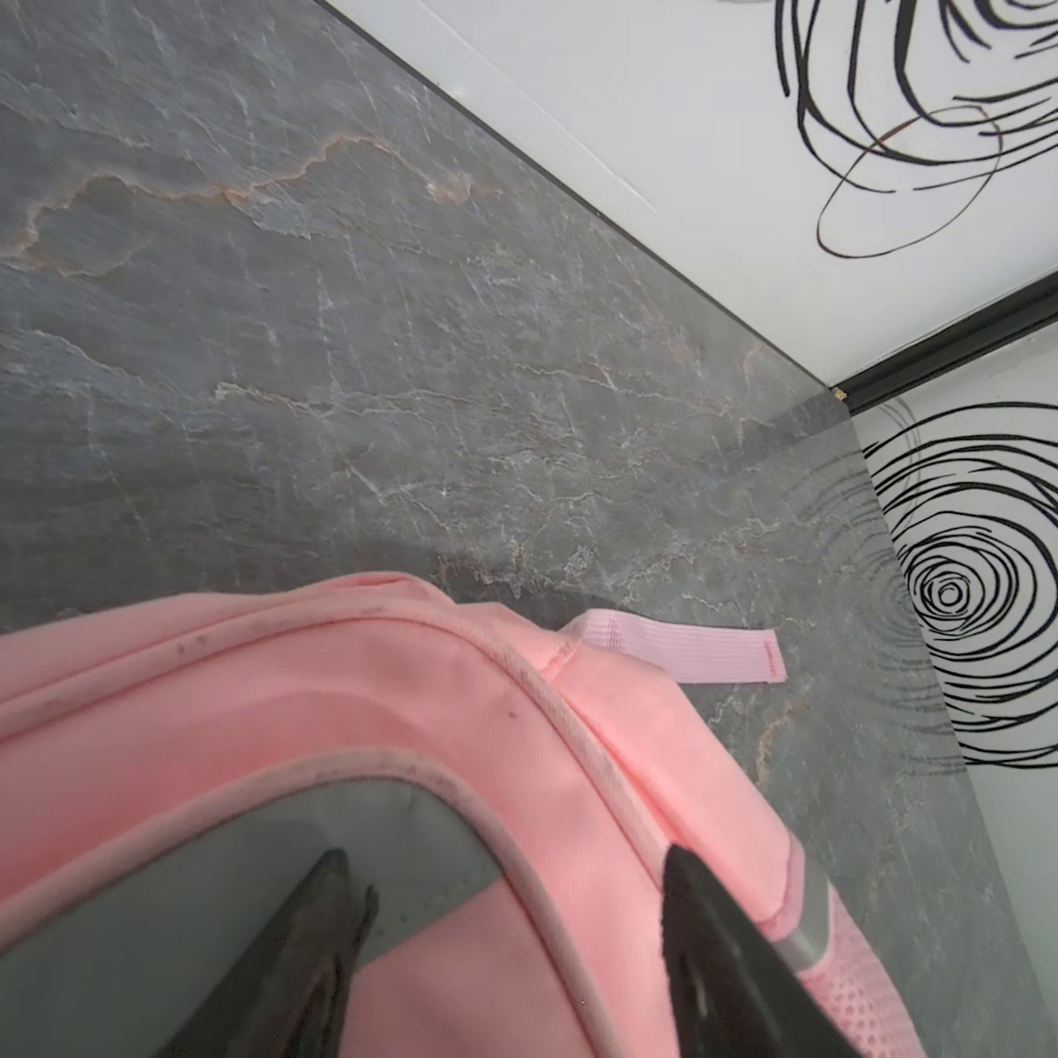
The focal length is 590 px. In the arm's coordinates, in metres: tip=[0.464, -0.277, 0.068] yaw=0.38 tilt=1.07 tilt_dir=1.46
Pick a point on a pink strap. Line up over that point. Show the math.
Pink strap: pixel (702, 655)
Where the gripper would land: (317, 863)
Offset right in the picture ≈ 0.180 m
Offset up in the picture ≈ 0.074 m
Picture right, in the arm's axes = (cos(yaw), sin(yaw)) = (cos(0.38), sin(0.38)) = (0.929, 0.371)
Picture up, in the arm's axes = (-sin(yaw), cos(yaw)) = (-0.371, 0.929)
Move = offset right · picture right + offset up · picture up = 0.180 · (0.929, 0.371) + 0.074 · (-0.371, 0.929) = (0.140, 0.136) m
Target = tip + move = (0.464, -0.277) + (0.140, 0.136) = (0.604, -0.141) m
Length of the move = √(0.140² + 0.136²) = 0.195 m
Lined up to begin with (within 0.02 m)? 0.195 ≥ 0.02, so no
